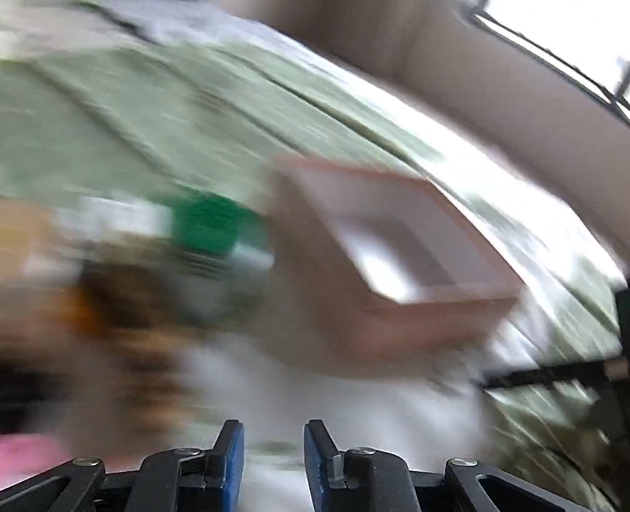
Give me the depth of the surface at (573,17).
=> roughly 142.0 centimetres
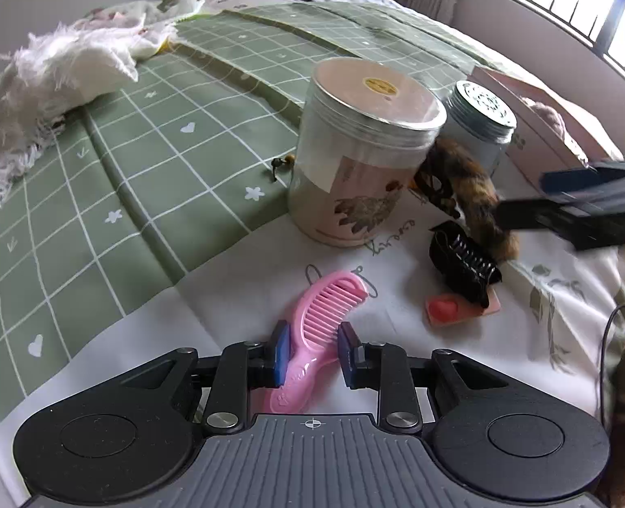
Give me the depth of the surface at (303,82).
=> roughly 31.7 centimetres
